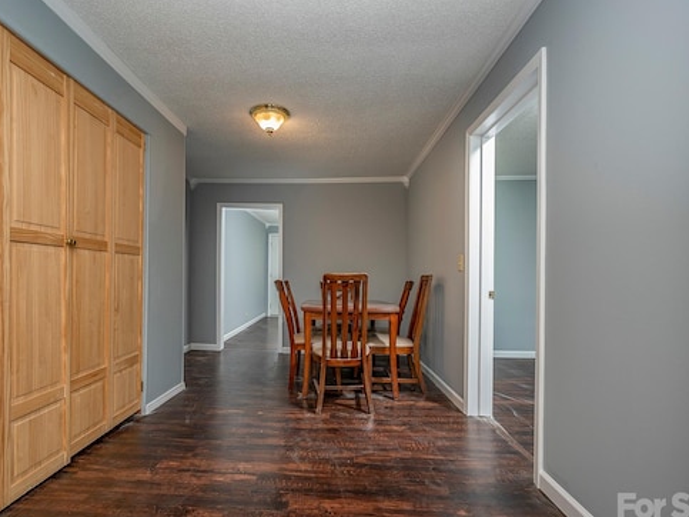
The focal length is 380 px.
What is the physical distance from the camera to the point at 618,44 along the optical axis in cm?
142

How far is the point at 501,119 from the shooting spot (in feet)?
8.36

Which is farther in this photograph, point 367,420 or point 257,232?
point 257,232

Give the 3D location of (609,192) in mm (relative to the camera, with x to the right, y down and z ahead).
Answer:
(907, -225, 1437)

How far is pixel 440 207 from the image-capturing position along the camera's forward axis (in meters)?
3.64

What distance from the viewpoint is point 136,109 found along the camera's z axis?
8.25ft

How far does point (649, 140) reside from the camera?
128 cm

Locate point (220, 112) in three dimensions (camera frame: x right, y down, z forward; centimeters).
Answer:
(-102, -118, 308)

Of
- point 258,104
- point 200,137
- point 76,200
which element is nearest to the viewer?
point 76,200

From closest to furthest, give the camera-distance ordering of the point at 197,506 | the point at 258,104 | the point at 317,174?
1. the point at 197,506
2. the point at 258,104
3. the point at 317,174

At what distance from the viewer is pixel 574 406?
1608 millimetres

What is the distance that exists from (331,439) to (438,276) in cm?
187

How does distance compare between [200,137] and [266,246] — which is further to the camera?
[266,246]

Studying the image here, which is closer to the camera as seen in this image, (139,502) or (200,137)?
(139,502)

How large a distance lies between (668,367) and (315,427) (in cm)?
190

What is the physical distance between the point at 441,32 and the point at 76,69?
192cm

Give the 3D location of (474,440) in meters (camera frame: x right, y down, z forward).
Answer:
(0.78, 1.11, 2.39)

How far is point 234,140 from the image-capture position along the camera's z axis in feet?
12.3

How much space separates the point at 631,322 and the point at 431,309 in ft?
8.45

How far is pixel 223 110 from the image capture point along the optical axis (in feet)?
10.0

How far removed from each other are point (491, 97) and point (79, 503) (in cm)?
302

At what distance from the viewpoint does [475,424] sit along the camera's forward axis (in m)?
2.64

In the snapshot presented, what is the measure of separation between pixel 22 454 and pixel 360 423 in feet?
6.17
